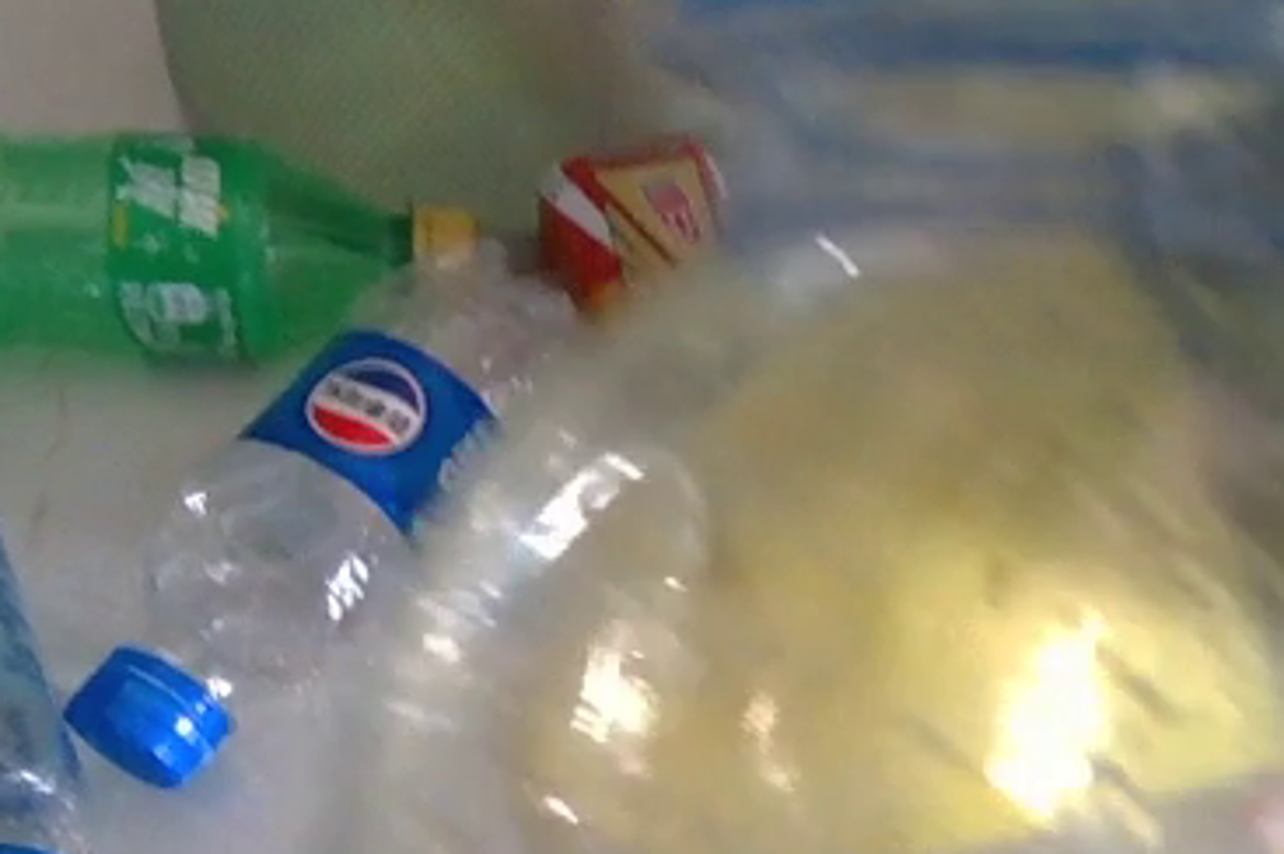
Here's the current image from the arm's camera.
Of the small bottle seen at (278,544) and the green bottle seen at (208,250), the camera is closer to the small bottle.
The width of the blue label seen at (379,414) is 4.2 cm.
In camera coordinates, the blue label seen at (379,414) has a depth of 32.2 cm.
